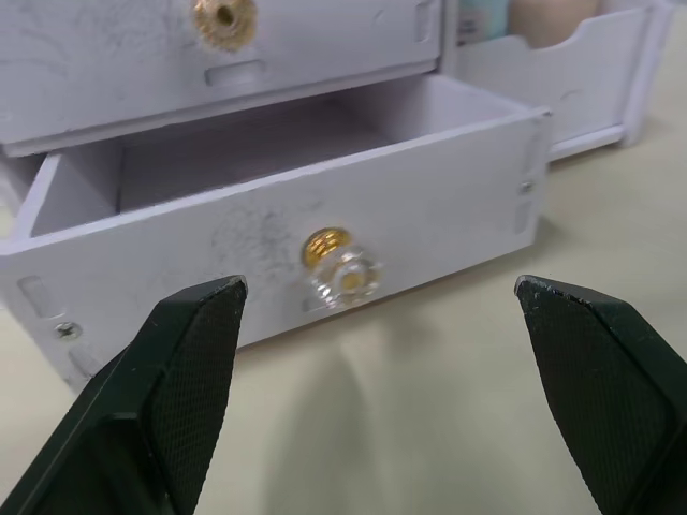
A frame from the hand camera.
Checking: how far is the spot at (333,216) from my camera right now?
Answer: Around 11.6 centimeters
So how far away from us is the spot at (128,310) in this picture?
Answer: Around 11.0 centimeters
closer to camera: the spot at (529,499) or the spot at (258,24)?
Answer: The spot at (529,499)
What's the 3D distance the spot at (258,24) to the spot at (353,373)?
Answer: Around 11.4 centimeters
The spot at (353,373) nearer to the lens than the spot at (634,16)?
Answer: Yes
depth from camera for the spot at (391,490)
Answer: Around 10.2 centimeters
Estimate how far the spot at (529,499) lies from the spot at (391,490) in the physical scene.
Answer: Around 3.1 centimeters
